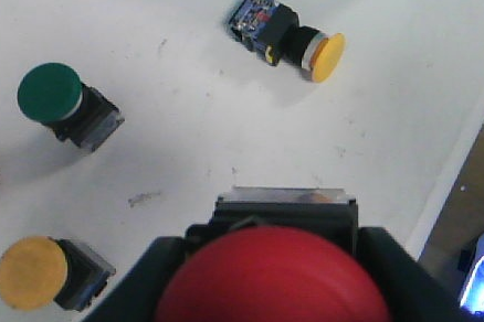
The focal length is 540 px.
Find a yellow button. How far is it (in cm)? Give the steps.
Position in the image: (32, 269)
Endpoints: (7, 249), (55, 297)
Apparent size = sqrt((55 - 7)^2 + (297 - 249)^2) = 68 px
True size: about 3.5 cm
Depth = focal length * true size / apparent size = 540 * 3.5 / 68 = 27.8 cm
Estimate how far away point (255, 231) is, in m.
0.09
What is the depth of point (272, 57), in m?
0.38
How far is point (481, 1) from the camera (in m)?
0.41
